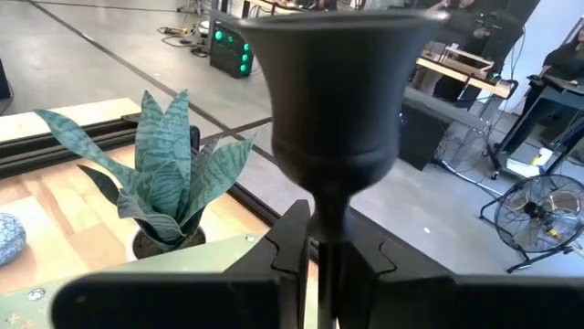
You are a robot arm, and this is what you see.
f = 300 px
For the black holder at (339, 101) and pixel (484, 94), whose distance to the camera is larger? It would be pixel (484, 94).
How far is pixel (245, 59) from where the picture was taken? Somewhere near 10.8ft.
What's the camera's distance to pixel (297, 206)? Estimated at 0.3ft.
